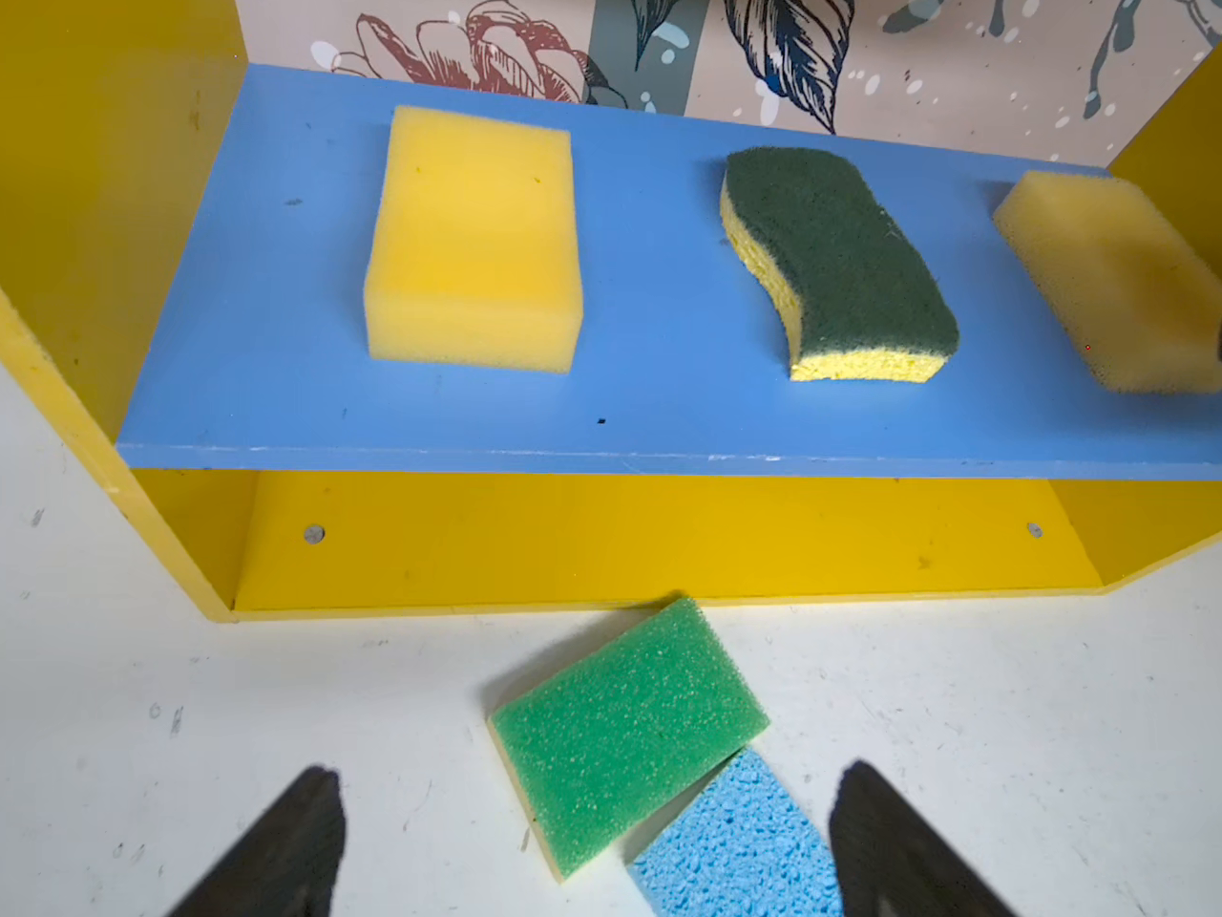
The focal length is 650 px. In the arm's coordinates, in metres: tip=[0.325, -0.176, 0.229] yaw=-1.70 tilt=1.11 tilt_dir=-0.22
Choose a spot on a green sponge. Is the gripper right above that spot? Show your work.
Green sponge: pixel (627, 732)
Where the gripper would land: (480, 888)
Offset right in the picture ≈ 0.060 m
Offset up in the picture ≈ 0.054 m
Picture right, in the arm's axes = (cos(yaw), sin(yaw)) = (cos(-1.70), sin(-1.70)) = (-0.129, -0.992)
Picture up, in the arm's axes = (-sin(yaw), cos(yaw)) = (0.992, -0.129)
Move = offset right * picture right + offset up * picture up = 0.060 * (-0.129, -0.992) + 0.054 * (0.992, -0.129) = (0.046, -0.066) m
Goal = tip + move = (0.325, -0.176) + (0.046, -0.066) = (0.371, -0.242) m
Distance to move = sqrt(0.046^2 + (-0.066)^2) = 0.080 m
Lined up (within 0.02 m)? 0.080 >= 0.02, so no
